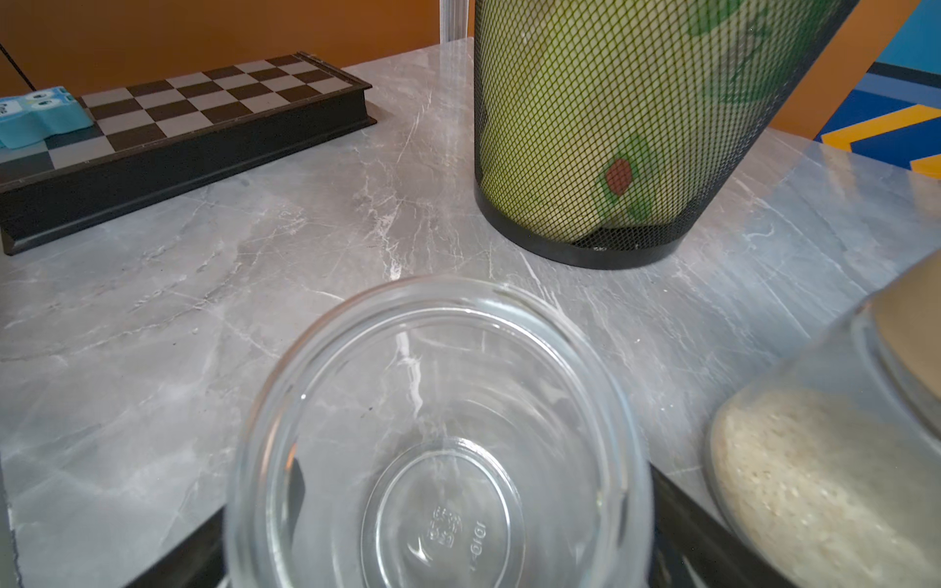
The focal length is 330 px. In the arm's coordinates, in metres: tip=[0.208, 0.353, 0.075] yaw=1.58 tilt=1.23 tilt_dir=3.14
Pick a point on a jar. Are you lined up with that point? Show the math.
Jar: pixel (825, 456)
Spot straight below the gripper: (458, 525)
Error right in the image ≈ 0.117 m
Error up in the image ≈ 0.008 m
Image right, in the arm's axes = (cos(yaw), sin(yaw)) = (cos(1.58), sin(1.58)) = (-0.009, 1.000)
Image up, in the arm's axes = (-sin(yaw), cos(yaw)) = (-1.000, -0.009)
Move = error right * image right + error up * image up = 0.117 * (-0.009, 1.000) + 0.008 * (-1.000, -0.009) = (-0.009, 0.117) m
Goal = tip + move = (0.208, 0.353) + (-0.009, 0.117) = (0.199, 0.470) m
Length of the move = sqrt((-0.009)^2 + 0.117^2) = 0.117 m
Lined up (within 0.02 m)? 0.117 >= 0.02, so no
